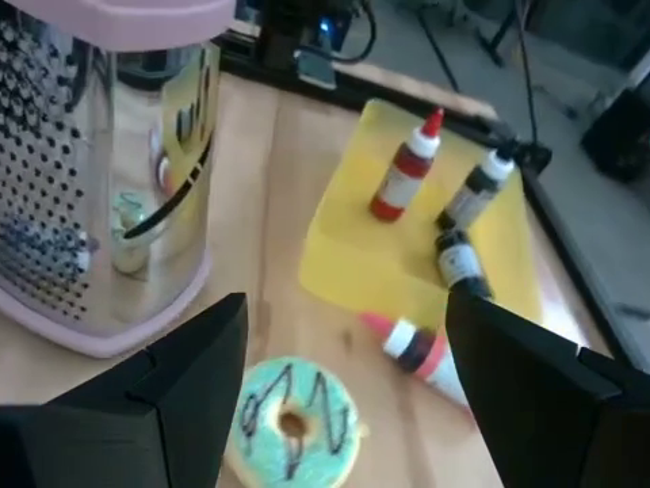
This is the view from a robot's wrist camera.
Tip to tip, the red-pink bottle seen at (416,153) measures about 5 in.
The distance between the lens and the red-pink bottle seen at (416,153) is 16 in.
As far as I can tell, the donut is 9 in from the camera.
